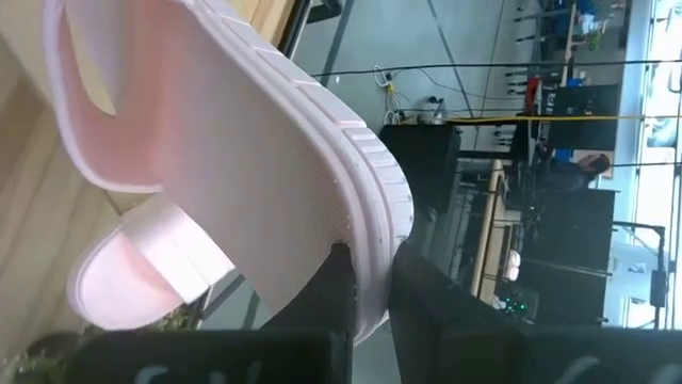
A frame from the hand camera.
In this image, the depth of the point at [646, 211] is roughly 335.5 centimeters.
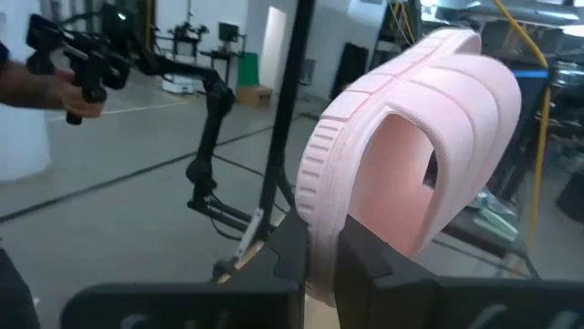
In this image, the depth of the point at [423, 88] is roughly 10.6 centimeters.
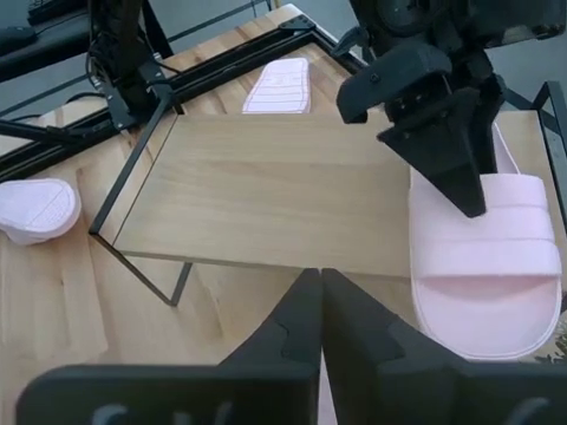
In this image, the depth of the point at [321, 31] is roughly 76.6 centimeters.
